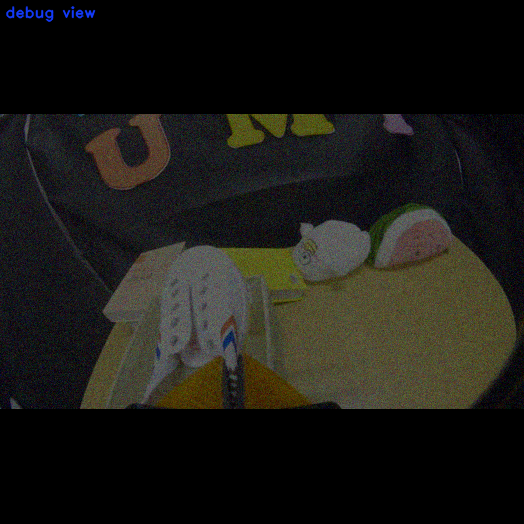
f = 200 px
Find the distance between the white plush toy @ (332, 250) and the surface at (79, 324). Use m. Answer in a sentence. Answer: The distance of the white plush toy @ (332, 250) from the surface at (79, 324) is about 0.897 metres.
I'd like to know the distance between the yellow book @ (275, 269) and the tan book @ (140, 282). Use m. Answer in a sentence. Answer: The distance separating the yellow book @ (275, 269) and the tan book @ (140, 282) is roughly 0.319 metres.
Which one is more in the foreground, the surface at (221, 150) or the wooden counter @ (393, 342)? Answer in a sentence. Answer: Looking at the surface at (221, 150) and the wooden counter @ (393, 342), what sits nearer the lens is the wooden counter @ (393, 342).
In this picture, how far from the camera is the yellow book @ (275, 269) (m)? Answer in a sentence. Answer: The yellow book @ (275, 269) has a depth from the camera of 0.466 metres.
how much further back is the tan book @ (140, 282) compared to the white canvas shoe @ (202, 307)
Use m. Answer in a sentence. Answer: The extra depth of the tan book @ (140, 282) over the white canvas shoe @ (202, 307) is 0.254 metres.
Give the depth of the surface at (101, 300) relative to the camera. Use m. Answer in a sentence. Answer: The distance from the camera to the surface at (101, 300) is 0.631 metres.
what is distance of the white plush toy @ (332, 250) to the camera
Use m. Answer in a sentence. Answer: From the viewpoint of this photo, the white plush toy @ (332, 250) is 0.425 metres away.
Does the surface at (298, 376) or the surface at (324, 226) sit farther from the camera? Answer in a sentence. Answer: When the surface at (298, 376) and the surface at (324, 226) are compared by camera distance, the farther is the surface at (324, 226).
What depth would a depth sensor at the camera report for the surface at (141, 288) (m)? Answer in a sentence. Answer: From the viewpoint of this photo, the surface at (141, 288) is 0.390 metres away.
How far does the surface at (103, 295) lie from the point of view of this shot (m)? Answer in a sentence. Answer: Relative to the camera, the surface at (103, 295) sits at a depth of 0.644 metres.
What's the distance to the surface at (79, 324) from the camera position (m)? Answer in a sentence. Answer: The scene depth at the surface at (79, 324) is 0.504 metres.
